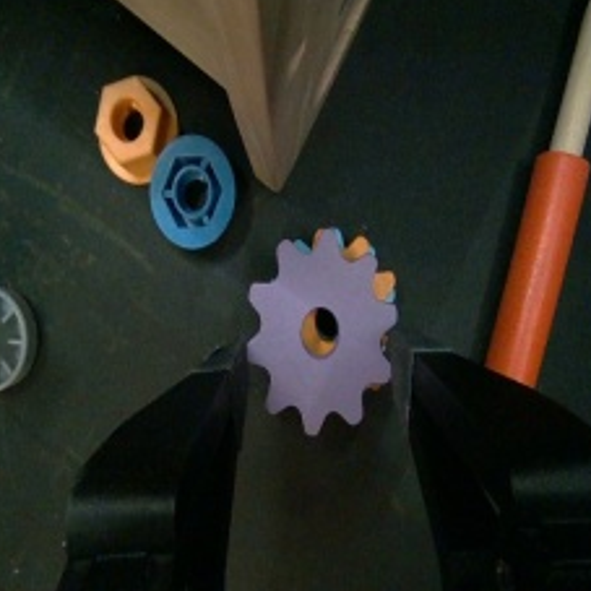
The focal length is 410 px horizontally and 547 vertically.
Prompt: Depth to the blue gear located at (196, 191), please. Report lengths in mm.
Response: 172 mm.

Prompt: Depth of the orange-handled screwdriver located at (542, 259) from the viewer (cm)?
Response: 16.0 cm.

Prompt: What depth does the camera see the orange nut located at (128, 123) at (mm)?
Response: 171 mm.

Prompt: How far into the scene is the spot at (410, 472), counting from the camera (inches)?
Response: 7.0 in.

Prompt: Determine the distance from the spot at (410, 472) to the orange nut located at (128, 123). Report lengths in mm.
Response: 164 mm.

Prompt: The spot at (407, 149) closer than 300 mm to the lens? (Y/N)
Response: Y.

